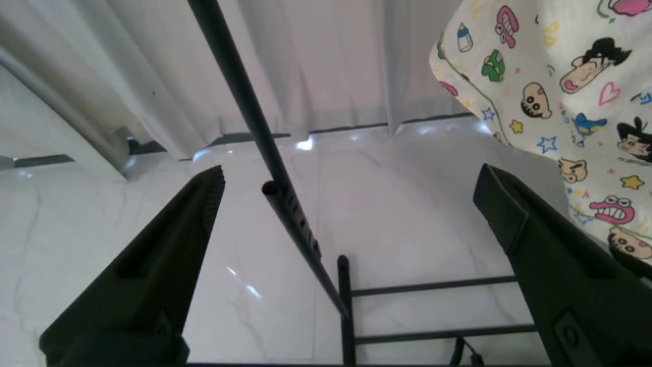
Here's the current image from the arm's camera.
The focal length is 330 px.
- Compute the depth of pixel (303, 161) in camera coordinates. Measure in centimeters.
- 138.2 cm.
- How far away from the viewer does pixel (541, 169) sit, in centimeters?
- 118.1 cm.
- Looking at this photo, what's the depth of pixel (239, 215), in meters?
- 1.289 m.
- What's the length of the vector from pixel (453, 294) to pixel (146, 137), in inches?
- 56.3 in.
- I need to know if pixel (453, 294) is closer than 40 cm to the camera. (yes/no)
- No.
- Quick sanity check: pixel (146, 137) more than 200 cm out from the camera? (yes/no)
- No.
